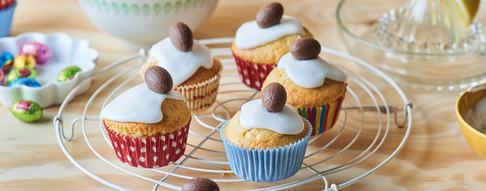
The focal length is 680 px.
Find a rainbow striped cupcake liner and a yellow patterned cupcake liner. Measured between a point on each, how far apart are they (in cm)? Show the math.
Rainbow striped cupcake liner: pixel (322, 115), depth: about 58.6 cm
Yellow patterned cupcake liner: pixel (200, 94), depth: about 61.4 cm
Offset across the image: about 10.8 cm
Depth offset = 61.4 - 58.6 = 2.8 cm
Straight-line distance = sqrt(offset across the image^2 + depth offset^2) = sqrt(10.8^2 + 2.8^2) = 11.2 cm
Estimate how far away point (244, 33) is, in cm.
64.7
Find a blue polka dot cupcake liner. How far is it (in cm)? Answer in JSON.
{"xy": [266, 159], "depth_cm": 51.9}
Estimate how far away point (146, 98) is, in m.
0.531
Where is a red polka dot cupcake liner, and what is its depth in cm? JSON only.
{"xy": [149, 148], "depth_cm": 54.0}
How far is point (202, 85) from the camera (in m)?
0.605
